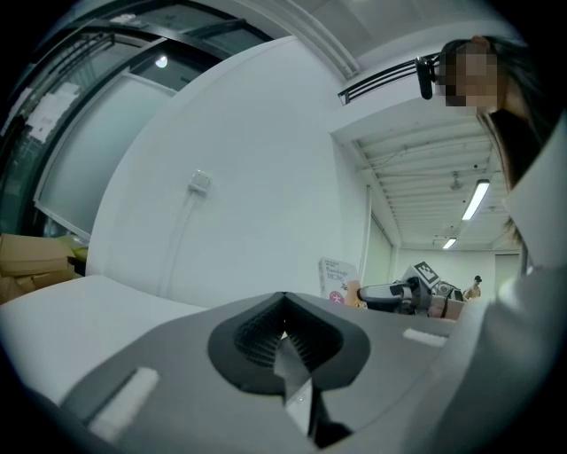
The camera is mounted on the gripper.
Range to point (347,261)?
1.36 m
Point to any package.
(337,281)
